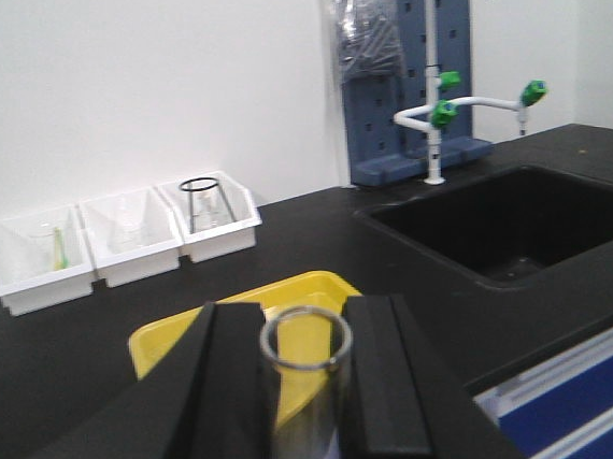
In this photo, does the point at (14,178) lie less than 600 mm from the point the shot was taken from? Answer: no
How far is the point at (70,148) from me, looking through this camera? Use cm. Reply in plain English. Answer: The camera sees the point at (70,148) at a depth of 105.5 cm.
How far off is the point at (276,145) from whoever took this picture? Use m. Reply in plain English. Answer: The point at (276,145) has a depth from the camera of 1.260 m.
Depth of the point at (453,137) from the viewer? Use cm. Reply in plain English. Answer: Along the camera's viewing axis, the point at (453,137) is 146.2 cm out.
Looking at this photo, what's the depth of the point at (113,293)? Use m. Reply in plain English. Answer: The depth of the point at (113,293) is 0.947 m.
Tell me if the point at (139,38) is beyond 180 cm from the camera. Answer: no
